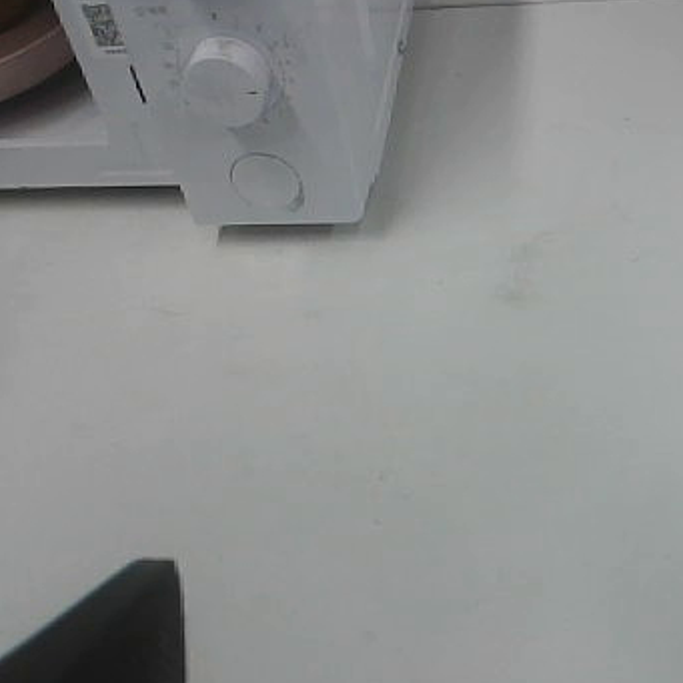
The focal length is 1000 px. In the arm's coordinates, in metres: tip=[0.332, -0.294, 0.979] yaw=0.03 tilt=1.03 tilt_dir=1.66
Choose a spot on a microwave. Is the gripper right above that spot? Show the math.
Microwave: at (209, 61)
Spot straight below the gripper: below the picture
Gap right in the picture ≈ -0.128 m
Gap up in the picture ≈ 0.333 m
Picture right, in the arm's axes = (cos(yaw), sin(yaw)) = (cos(0.03), sin(0.03)) = (1.000, 0.030)
Picture up, in the arm's axes = (-sin(yaw), cos(yaw)) = (-0.030, 1.000)
Move = gap right * picture right + gap up * picture up = -0.128 * (1.000, 0.030) + 0.333 * (-0.030, 1.000) = (-0.138, 0.329) m
Goal = tip + move = (0.332, -0.294) + (-0.138, 0.329) = (0.194, 0.035) m
Distance to move = sqrt((-0.138)^2 + 0.329^2) = 0.357 m
Lined up (within 0.02 m)? 0.357 >= 0.02, so no
